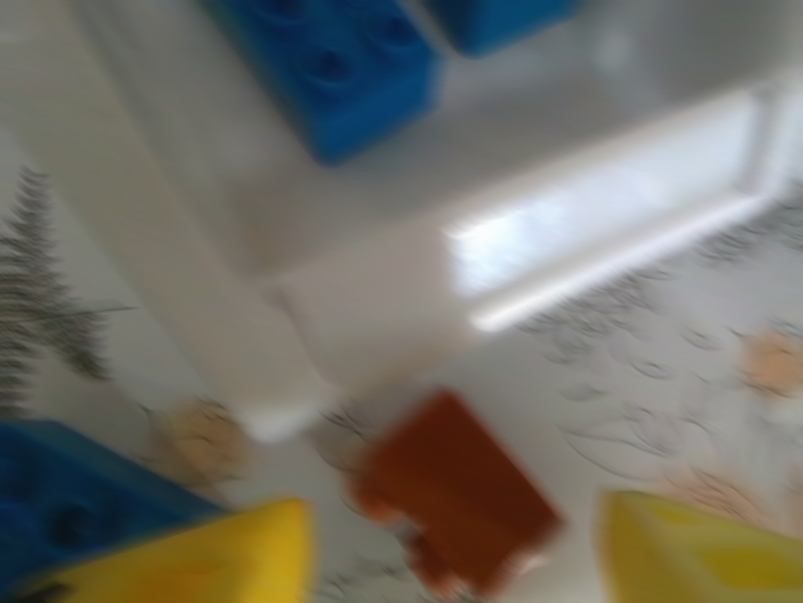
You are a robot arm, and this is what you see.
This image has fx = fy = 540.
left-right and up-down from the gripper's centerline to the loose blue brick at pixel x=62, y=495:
left: 6.7cm / up: 0.6cm
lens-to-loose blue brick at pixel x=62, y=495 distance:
9.0cm
